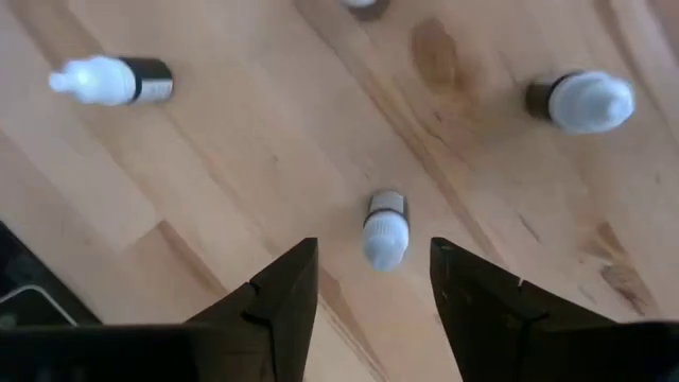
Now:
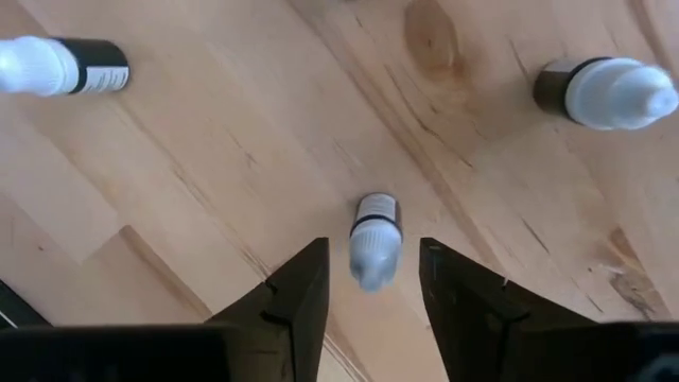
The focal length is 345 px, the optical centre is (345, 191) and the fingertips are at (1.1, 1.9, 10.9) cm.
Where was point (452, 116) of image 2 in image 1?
[453, 122]
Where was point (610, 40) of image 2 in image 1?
[590, 58]
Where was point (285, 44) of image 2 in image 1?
[307, 60]
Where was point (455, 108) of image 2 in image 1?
[456, 116]
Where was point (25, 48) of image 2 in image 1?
[98, 67]
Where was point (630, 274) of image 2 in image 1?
[619, 266]
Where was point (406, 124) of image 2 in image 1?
[413, 129]
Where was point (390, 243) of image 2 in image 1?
[398, 230]
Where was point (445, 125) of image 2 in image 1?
[447, 130]
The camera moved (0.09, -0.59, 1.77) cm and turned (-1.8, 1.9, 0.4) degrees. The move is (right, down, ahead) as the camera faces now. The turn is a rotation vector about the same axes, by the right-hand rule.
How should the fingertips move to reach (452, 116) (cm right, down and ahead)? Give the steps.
Same point in image 1: (453, 122)
Lens distortion: small
Corrected for the turn = (453, 122) rotated by (1.8, -1.9, -0.4) degrees = (441, 111)
Disparity in x = 441 − 452 = -11 px
Pixels from centre = 441 − 345 = 96 px
Depth = (focal length × move right − pixels from centre × move ahead) / disparity = (345 × 0.09 − 96 × 1.77) / (-11) = (31.05 − 169.92) / (-11) = -138.87 / (-11) = 12.6 cm
Right of the camera = (x − centre x) × depth / focal length = (452 − 345) × 12.6 / 345 = 3.9 cm
Down from the camera = (y − centre y) × depth / focal length = (116 − 191) × 12.6 / 345 = -2.7 cm
Offset = (right, down, depth) − fingertips = (3.9, -2.7, 12.6) − (1.1, 1.9, 10.9) = (2.8, -4.6, 1.7) cm
If I closed now, would that point be between the fingertips? no
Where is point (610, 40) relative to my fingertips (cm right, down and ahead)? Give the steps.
Same point in image 1: (590, 58)
Lens distortion: small
Corrected for the turn = (590, 58) rotated by (1.8, -1.9, -0.4) degrees = (575, 47)
Disparity in x = 575 − 610 = -35 px
Pixels from centre = 575 − 345 = 230 px
Depth = (focal length × move right − pixels from centre × move ahead) / disparity = (345 × 0.09 − 230 × 1.77) / (-35) = (31.05 − 407.1) / (-35) = -376.05 / (-35) = 10.7 cm
Right of the camera = (x − centre x) × depth / focal length = (610 − 345) × 10.7 / 345 = 8.2 cm
Down from the camera = (y − centre y) × depth / focal length = (40 − 191) × 10.7 / 345 = -4.7 cm
Offset = (right, down, depth) − fingertips = (8.2, -4.7, 10.7) − (1.1, 1.9, 10.9) = (7.1, -6.6, -0.2) cm
If I closed now, would that point be between the fingertips? no
